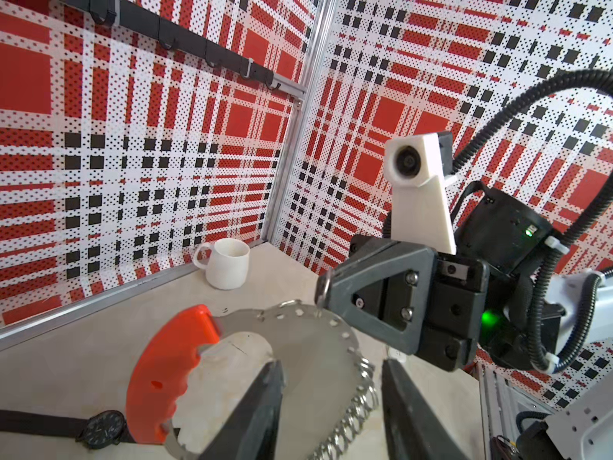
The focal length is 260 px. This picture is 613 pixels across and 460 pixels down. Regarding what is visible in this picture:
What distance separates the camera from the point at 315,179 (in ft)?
2.70

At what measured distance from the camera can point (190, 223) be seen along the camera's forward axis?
0.68m

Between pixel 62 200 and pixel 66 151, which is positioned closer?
pixel 66 151

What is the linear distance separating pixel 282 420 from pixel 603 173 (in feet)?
2.40

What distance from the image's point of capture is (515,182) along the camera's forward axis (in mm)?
545

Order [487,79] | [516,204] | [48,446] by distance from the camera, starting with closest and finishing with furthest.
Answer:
[516,204], [48,446], [487,79]

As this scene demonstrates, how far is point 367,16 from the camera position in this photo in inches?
25.28

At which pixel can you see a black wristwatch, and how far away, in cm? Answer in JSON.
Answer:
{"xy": [97, 430], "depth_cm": 35.3}

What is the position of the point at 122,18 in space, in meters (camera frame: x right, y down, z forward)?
(-0.234, -0.254, 0.351)

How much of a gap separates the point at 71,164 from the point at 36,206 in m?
0.07

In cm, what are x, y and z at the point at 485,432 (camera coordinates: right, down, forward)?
(36.3, 38.5, 49.4)

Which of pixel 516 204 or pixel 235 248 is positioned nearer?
pixel 516 204

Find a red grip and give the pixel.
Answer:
(165, 374)

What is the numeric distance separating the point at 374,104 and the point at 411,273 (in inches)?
24.93

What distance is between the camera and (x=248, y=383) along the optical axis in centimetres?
11.0

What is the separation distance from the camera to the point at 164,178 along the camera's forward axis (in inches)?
22.33

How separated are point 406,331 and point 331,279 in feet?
0.21

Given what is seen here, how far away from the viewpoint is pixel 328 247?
2.791ft

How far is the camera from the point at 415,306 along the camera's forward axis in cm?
15.7
